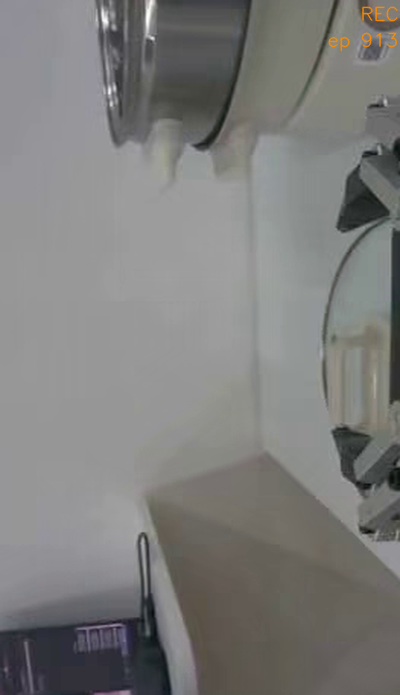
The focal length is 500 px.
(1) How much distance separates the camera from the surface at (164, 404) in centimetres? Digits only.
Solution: 76.4
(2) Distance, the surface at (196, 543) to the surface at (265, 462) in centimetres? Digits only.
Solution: 17.1
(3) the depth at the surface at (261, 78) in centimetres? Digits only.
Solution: 33.6
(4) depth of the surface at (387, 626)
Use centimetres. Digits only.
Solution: 93.4
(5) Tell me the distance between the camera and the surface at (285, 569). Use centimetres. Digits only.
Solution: 85.8
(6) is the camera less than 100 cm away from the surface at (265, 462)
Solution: Yep.
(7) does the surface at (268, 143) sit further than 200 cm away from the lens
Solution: Nope.
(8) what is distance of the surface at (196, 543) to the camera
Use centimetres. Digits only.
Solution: 81.2
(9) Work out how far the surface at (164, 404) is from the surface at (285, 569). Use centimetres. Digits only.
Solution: 37.2
